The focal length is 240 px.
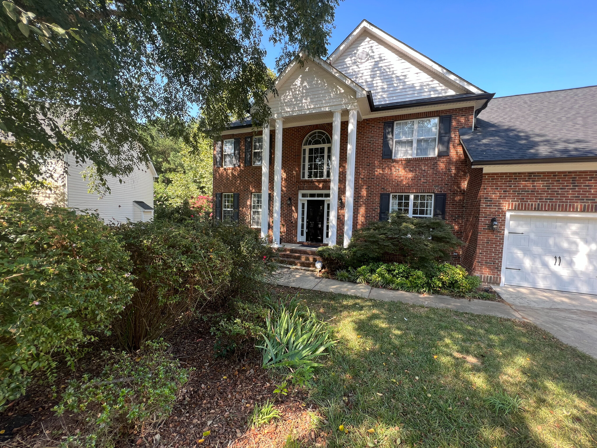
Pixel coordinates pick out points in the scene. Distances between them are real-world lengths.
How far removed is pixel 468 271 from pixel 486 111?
25.2 ft

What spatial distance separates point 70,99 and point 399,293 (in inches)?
341

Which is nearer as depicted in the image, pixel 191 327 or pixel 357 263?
pixel 191 327

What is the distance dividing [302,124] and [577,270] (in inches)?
426

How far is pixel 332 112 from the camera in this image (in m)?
9.55

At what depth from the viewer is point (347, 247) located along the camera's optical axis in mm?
8484

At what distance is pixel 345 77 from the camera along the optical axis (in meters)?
8.59

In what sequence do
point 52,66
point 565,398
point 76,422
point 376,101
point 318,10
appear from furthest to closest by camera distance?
point 376,101 → point 318,10 → point 52,66 → point 565,398 → point 76,422

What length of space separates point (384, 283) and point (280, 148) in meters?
6.60

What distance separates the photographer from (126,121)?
556 centimetres

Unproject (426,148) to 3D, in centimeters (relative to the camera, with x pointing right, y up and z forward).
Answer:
(506, 298, 945)

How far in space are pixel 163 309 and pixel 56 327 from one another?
178 centimetres

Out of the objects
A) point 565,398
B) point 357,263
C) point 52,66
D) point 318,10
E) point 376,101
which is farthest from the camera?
point 376,101

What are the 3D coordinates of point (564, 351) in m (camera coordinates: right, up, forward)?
(4.14, -1.98, 3.72)

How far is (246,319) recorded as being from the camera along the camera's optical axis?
337cm

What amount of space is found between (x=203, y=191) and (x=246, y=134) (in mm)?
14370

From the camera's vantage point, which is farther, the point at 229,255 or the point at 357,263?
the point at 357,263

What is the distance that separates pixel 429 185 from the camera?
934 cm

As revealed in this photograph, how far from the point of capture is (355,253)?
310 inches

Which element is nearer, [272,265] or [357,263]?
[272,265]

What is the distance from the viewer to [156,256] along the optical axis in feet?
8.79

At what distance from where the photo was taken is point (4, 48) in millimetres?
3783

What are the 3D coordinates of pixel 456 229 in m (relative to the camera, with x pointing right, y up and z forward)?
(5.99, -0.19, 9.06)
